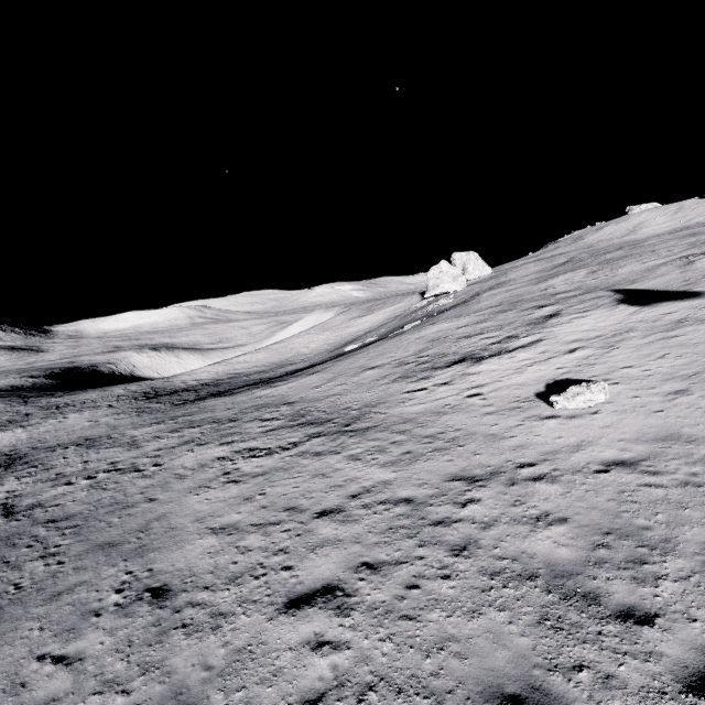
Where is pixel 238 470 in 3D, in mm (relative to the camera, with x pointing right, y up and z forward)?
(-5137, -5336, 15883)

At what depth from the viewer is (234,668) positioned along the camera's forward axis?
695 centimetres

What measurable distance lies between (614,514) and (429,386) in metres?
11.5

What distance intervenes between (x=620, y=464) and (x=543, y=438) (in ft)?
7.63

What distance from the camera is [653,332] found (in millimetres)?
16562

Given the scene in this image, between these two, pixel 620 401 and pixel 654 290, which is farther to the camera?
pixel 654 290

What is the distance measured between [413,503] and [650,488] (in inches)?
230

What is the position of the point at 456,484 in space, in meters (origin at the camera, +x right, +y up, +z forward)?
(3.18, -4.02, 10.76)

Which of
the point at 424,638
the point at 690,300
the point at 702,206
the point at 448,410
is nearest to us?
the point at 424,638

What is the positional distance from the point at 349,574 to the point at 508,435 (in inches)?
287

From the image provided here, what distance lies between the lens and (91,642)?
8.34 meters

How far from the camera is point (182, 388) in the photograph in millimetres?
53031

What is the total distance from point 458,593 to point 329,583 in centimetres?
299

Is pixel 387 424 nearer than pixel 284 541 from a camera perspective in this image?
No

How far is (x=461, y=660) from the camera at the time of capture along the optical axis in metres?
6.04

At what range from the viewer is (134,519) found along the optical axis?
45.3 ft

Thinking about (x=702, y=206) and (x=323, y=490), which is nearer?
(x=323, y=490)

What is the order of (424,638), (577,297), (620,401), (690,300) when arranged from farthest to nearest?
(577,297) → (690,300) → (620,401) → (424,638)

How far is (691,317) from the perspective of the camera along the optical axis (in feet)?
54.8

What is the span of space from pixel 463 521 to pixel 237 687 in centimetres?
597

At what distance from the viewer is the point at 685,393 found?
456 inches

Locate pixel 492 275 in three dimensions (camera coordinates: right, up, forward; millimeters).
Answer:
(25724, 14022, 64562)

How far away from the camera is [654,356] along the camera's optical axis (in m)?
14.5
